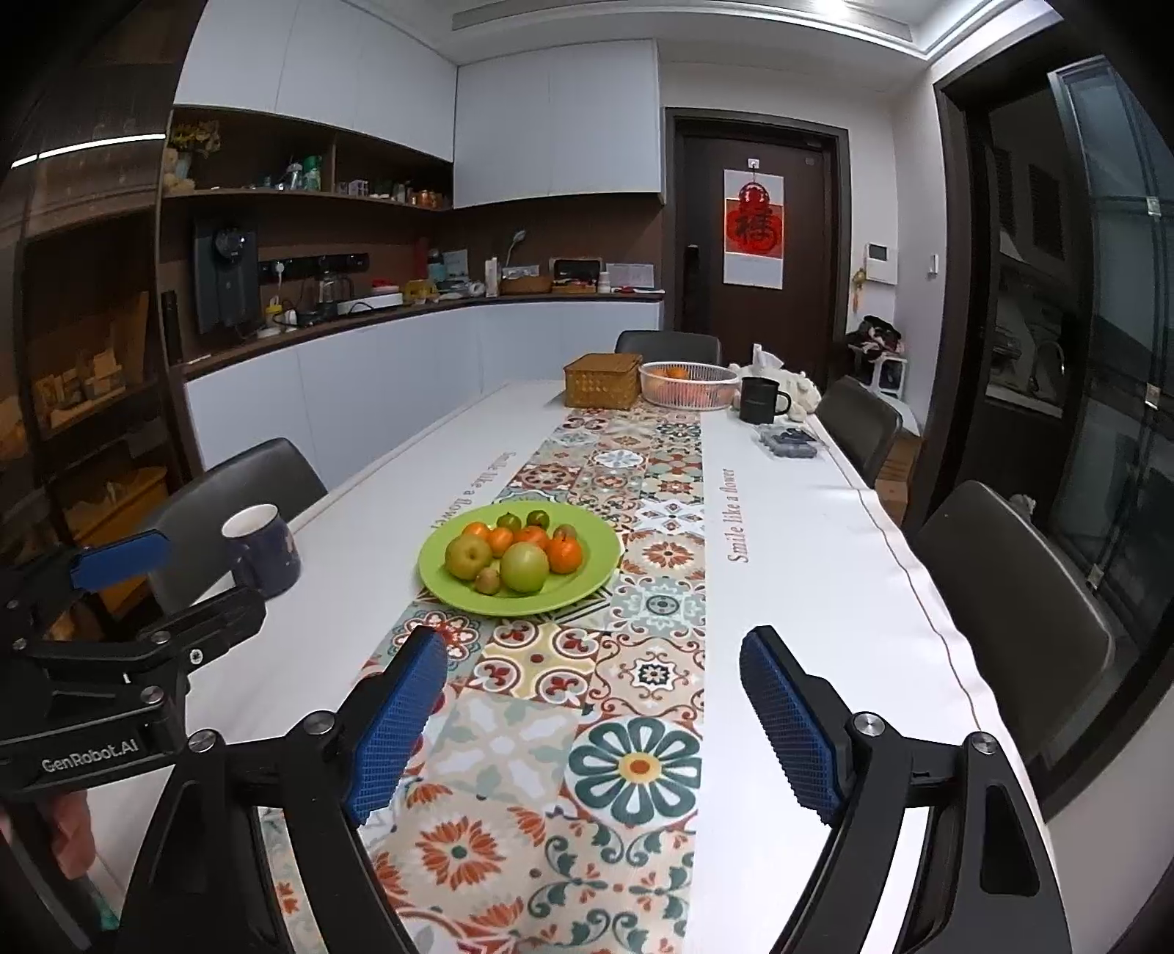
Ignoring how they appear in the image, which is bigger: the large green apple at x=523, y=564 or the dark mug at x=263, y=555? The dark mug
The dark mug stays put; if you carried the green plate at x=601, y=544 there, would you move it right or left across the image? Left
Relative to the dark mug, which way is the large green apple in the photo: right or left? Right
